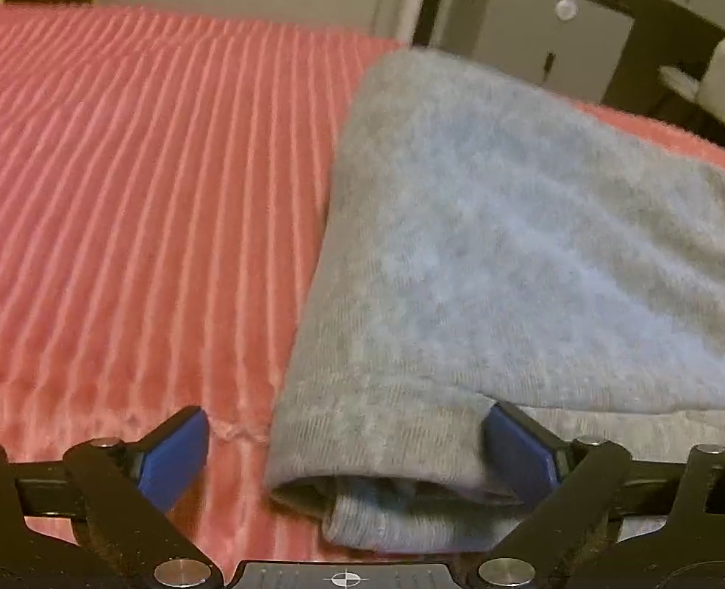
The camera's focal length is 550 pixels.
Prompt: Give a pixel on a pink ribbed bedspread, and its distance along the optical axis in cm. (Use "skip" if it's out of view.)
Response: (12,207), 23 centimeters

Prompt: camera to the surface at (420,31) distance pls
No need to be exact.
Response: Approx. 139 centimeters.

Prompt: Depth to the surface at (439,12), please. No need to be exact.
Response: Approx. 137 centimeters.

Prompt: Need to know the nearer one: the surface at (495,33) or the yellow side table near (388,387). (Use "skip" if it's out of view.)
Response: skip

